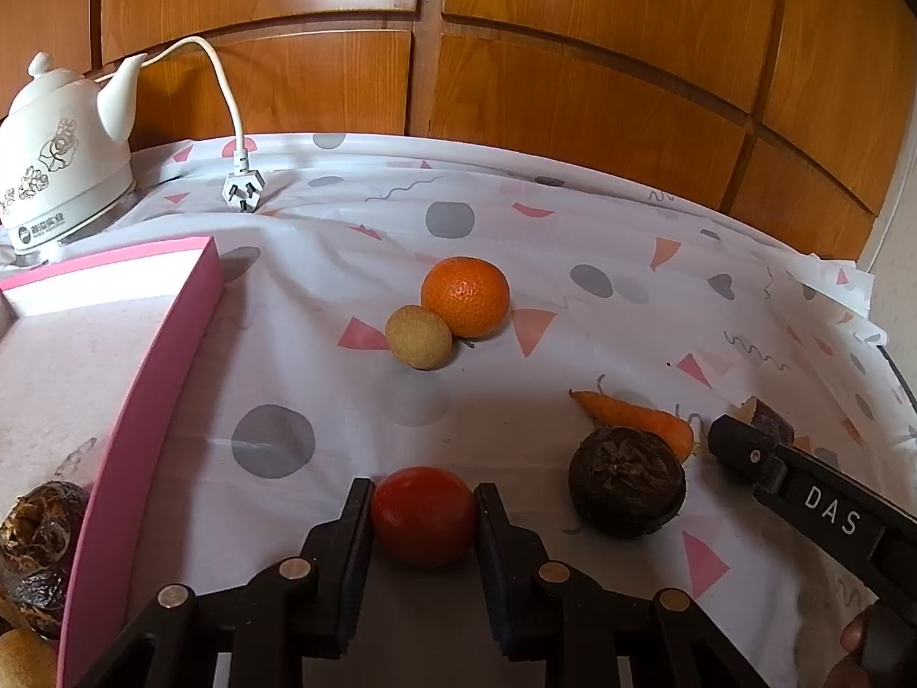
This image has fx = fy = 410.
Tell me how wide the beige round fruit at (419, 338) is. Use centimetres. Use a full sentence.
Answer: The span of the beige round fruit at (419, 338) from edge to edge is 2.8cm.
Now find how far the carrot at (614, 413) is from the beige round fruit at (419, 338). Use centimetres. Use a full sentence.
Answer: The segment joining the beige round fruit at (419, 338) and the carrot at (614, 413) has a length of 8.5cm.
